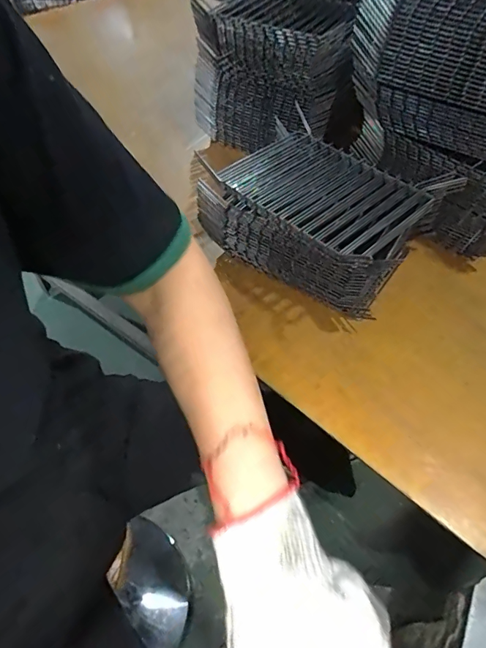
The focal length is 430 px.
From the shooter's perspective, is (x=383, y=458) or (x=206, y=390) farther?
(x=383, y=458)

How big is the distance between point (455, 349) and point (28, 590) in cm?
55.7

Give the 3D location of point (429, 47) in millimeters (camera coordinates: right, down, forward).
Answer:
(251, -373, 576)

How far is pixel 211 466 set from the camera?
0.855ft

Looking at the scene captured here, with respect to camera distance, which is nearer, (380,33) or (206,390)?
(206,390)

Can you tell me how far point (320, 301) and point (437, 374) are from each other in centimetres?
18.6

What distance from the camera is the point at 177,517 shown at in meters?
1.102

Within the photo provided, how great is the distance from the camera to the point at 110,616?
1.400 feet

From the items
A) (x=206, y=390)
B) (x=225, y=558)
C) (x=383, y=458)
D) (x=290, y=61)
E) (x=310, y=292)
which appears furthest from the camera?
(x=290, y=61)

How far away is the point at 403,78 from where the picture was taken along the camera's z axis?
0.610 m

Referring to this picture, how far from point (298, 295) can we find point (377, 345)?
0.135m

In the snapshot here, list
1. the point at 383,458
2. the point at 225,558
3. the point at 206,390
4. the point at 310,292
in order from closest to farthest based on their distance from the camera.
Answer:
1. the point at 225,558
2. the point at 206,390
3. the point at 383,458
4. the point at 310,292

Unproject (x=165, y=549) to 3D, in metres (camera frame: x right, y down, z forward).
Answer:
(-0.192, 0.557, 1.053)

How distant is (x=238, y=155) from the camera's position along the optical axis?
91.2 centimetres

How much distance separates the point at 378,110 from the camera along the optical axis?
26.29 inches

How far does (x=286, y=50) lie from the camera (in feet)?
2.449

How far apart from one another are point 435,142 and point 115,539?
67.9 centimetres

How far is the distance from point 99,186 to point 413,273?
1.857ft

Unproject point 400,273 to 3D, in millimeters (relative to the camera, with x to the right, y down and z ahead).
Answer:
(252, -80, 684)

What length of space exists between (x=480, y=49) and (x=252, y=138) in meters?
0.436

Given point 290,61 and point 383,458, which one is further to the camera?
point 290,61

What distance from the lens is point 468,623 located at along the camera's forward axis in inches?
13.86

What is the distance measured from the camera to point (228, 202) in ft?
2.023
